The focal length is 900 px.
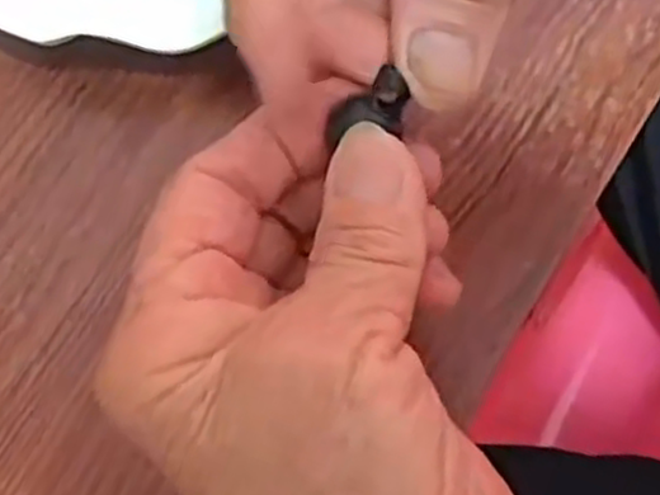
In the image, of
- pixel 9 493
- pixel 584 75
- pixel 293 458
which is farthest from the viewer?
pixel 584 75

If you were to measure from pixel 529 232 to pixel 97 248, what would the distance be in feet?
0.420

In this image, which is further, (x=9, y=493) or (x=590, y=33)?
(x=590, y=33)

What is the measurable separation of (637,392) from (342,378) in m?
0.362

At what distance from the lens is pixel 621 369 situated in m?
0.475

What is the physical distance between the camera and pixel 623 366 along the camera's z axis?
47.5 centimetres

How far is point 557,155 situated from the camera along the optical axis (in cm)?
26.6

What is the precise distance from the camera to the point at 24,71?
28.7 centimetres

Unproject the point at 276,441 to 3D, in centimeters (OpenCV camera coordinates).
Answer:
(-0.9, 3.2, 14.9)

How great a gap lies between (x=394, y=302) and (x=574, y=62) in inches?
5.70

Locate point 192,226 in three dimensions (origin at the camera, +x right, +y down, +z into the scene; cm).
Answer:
(-2.7, -0.4, 17.8)

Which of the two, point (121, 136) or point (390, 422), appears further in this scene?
point (121, 136)

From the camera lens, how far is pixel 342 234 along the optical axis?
0.178 meters

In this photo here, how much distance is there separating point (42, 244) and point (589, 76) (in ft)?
0.571

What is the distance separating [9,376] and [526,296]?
14.9 centimetres

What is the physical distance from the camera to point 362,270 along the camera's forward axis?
0.552ft

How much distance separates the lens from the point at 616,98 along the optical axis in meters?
0.271

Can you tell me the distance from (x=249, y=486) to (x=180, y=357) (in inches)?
1.04

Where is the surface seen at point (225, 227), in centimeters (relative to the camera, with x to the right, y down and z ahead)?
(-2.1, -0.4, 18.1)

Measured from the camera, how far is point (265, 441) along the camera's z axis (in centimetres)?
14.9

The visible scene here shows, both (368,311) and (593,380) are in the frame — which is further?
(593,380)

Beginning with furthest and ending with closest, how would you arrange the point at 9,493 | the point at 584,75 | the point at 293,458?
1. the point at 584,75
2. the point at 9,493
3. the point at 293,458

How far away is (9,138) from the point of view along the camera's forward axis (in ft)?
0.921
